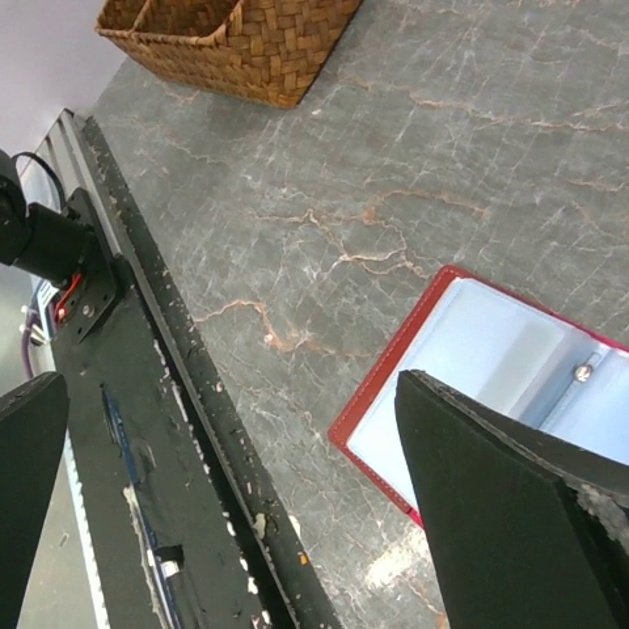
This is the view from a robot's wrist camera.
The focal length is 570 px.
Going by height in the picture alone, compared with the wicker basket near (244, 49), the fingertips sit lower.
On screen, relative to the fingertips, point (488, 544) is lower.
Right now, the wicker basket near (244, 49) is 28.4 cm from the gripper tips.
